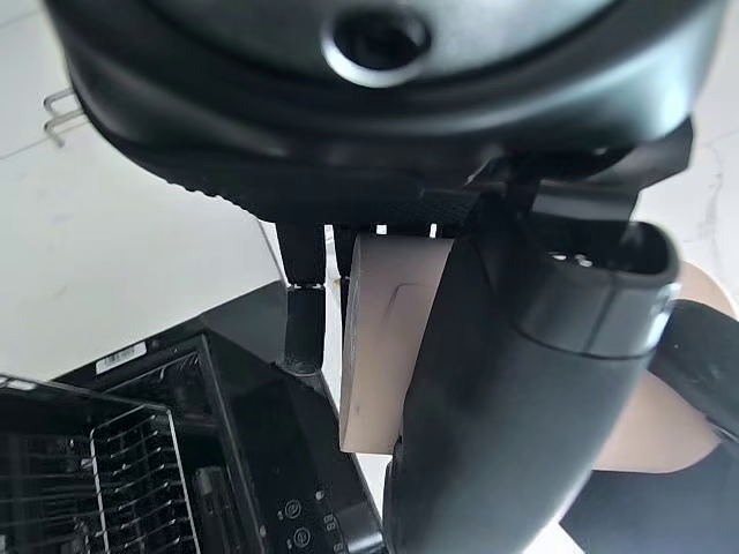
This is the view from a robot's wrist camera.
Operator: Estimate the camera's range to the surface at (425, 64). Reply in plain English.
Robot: Estimated at 4 cm.
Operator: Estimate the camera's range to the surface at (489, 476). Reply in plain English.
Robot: Estimated at 7 cm.
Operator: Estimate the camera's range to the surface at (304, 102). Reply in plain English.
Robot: Estimated at 5 cm.
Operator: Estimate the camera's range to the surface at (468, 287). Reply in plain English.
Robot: Estimated at 6 cm.
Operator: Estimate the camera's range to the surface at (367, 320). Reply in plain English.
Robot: Estimated at 9 cm.
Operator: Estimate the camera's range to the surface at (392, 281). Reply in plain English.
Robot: Estimated at 9 cm.
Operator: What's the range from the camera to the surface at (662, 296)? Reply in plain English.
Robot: The camera is 5 cm from the surface at (662, 296).
